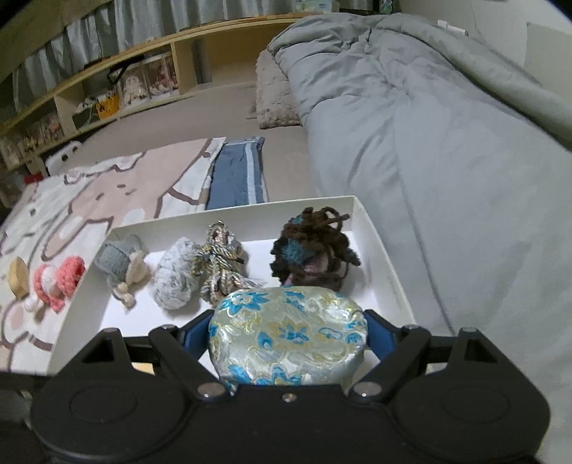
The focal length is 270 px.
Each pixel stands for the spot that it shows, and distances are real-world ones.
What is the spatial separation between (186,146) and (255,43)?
86.0 centimetres

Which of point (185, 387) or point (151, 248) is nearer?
point (185, 387)

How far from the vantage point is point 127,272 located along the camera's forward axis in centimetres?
25.9

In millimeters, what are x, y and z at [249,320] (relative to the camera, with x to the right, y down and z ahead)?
(-18, 31, 110)

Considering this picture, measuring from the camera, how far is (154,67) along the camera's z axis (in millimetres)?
869

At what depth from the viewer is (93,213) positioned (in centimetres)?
40.3

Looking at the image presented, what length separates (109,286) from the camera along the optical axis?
0.825 ft

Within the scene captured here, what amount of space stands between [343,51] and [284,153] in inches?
12.69

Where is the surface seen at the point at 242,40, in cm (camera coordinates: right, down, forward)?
(-23.7, -97.7, 95.3)

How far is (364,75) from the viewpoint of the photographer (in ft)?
1.472

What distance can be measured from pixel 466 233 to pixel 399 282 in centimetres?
6.7

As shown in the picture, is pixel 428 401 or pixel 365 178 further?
pixel 365 178

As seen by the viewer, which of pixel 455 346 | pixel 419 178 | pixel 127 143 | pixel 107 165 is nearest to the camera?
pixel 455 346

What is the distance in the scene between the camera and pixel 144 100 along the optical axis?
96.2 cm

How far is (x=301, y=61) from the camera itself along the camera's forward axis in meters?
0.528

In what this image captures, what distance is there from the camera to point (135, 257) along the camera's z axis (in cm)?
25.8

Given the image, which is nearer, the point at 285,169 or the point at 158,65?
the point at 285,169

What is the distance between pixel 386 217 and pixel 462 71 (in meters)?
0.451

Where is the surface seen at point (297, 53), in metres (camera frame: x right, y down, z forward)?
(0.011, -0.492, 0.542)

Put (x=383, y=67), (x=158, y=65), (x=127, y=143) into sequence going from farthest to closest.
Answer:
(x=158, y=65)
(x=127, y=143)
(x=383, y=67)

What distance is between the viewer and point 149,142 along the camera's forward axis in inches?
25.19

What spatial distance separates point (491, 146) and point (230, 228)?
11.73 inches

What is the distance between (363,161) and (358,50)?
0.431 metres
